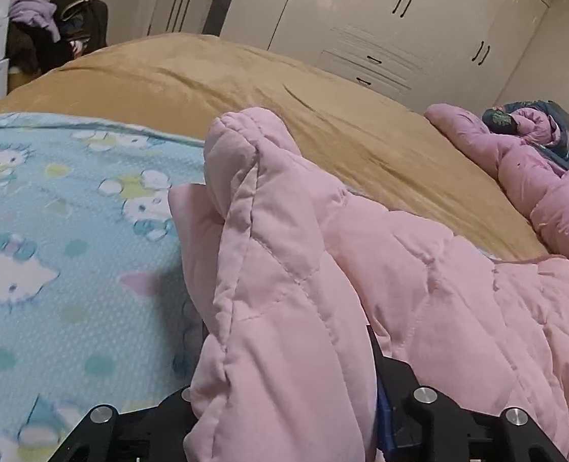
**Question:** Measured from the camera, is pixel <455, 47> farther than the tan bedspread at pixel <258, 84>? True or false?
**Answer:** True

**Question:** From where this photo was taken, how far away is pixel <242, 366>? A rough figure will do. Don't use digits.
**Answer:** Three inches

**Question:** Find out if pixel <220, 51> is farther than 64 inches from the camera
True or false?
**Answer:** False

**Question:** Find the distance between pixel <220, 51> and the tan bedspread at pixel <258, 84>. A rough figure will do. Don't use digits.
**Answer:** Sixteen inches

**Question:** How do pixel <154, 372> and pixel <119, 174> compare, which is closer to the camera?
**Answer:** Pixel <154, 372>

